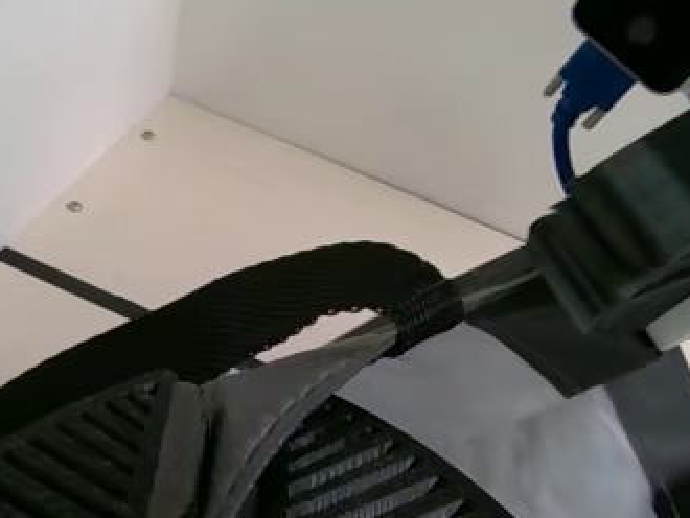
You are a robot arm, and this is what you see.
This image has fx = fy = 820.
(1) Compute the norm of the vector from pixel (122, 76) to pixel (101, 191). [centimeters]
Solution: 11.7
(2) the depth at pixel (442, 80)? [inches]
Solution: 31.7
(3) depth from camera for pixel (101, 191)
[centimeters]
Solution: 79.0
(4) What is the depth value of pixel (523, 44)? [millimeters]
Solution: 758
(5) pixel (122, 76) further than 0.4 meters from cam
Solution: Yep
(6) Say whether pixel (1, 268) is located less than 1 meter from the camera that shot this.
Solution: Yep
